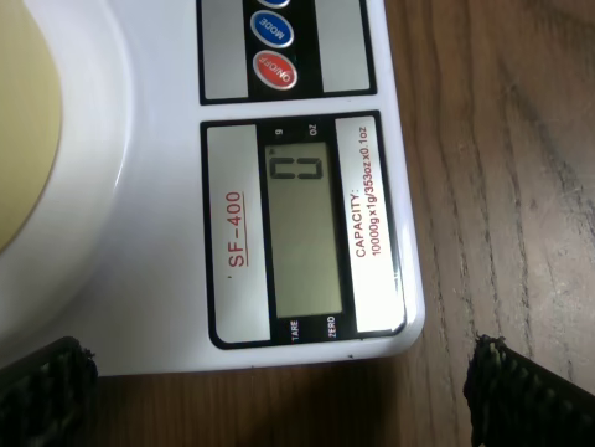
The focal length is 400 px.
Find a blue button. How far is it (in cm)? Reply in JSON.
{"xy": [272, 29], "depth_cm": 13.4}
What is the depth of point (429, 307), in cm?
12.9
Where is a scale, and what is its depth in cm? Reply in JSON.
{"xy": [211, 252], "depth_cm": 11.9}
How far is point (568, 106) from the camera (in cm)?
13.5
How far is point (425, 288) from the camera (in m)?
0.13
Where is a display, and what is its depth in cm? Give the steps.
Location: (296, 162)
Edge pixels: (296, 145), (309, 314)
Apparent size = √((309 − 296)² + (314 − 145)²) = 169 px
Physical size ≈ 5.1 cm
Depth = focal length × physical size / apparent size = 400 × 5.1 / 169 = 12.1 cm
